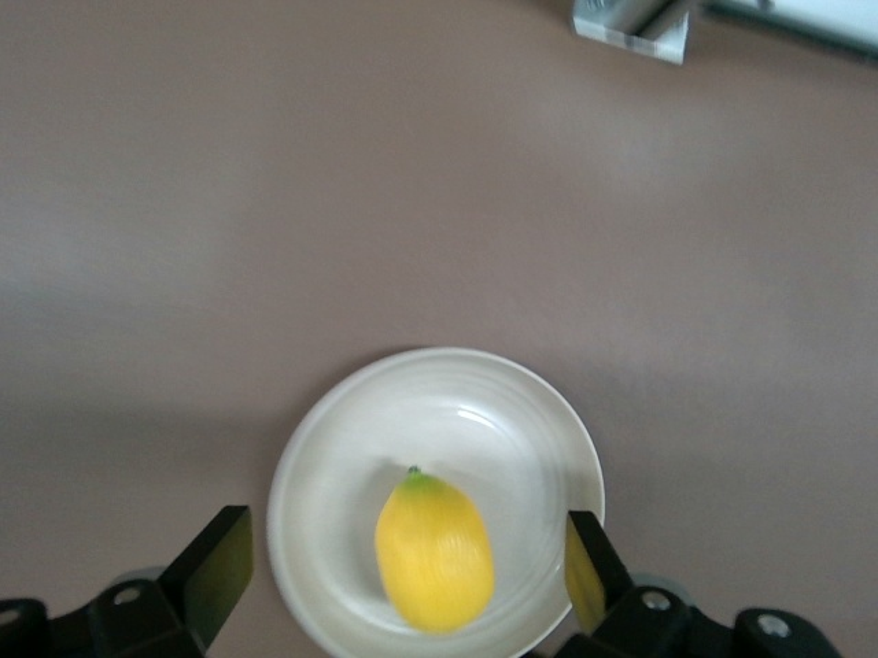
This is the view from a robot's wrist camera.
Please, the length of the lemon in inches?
3.3
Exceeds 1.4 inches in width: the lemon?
yes
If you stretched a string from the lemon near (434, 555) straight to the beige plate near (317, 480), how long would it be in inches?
3.3
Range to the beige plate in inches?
12.0
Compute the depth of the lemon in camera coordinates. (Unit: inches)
10.4
